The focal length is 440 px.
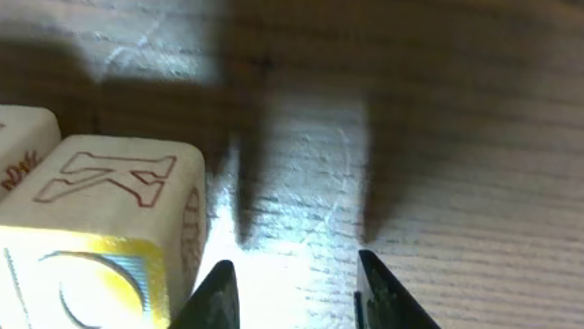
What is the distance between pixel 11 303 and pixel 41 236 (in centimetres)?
1.7

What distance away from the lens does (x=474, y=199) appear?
0.098 metres

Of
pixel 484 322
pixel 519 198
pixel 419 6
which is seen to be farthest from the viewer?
pixel 484 322

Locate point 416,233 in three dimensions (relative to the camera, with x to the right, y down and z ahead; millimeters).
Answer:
(29, 16, 103)

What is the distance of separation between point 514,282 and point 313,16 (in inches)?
3.22

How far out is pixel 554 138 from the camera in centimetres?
9.0

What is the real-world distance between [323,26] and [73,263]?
5.8cm

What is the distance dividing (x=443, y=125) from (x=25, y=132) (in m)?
0.081

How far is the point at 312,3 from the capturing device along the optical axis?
0.253ft

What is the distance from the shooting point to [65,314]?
0.075 meters

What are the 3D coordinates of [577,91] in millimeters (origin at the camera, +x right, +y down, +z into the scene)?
(56, -14, 85)

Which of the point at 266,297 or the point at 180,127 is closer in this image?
the point at 180,127

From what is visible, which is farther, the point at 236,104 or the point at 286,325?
the point at 286,325

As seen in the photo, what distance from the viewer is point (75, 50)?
0.270 ft

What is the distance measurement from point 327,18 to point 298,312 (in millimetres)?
76

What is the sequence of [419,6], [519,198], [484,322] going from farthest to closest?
1. [484,322]
2. [519,198]
3. [419,6]

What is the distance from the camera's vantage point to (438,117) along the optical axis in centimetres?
8.8

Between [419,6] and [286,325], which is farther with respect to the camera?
[286,325]

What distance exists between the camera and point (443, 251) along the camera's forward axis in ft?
0.348

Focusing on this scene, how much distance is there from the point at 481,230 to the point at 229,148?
2.38 inches

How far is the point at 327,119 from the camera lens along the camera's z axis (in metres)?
0.089

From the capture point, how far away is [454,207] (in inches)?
3.91

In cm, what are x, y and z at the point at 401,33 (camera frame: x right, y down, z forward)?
(2.0, -2.4, 8.0)
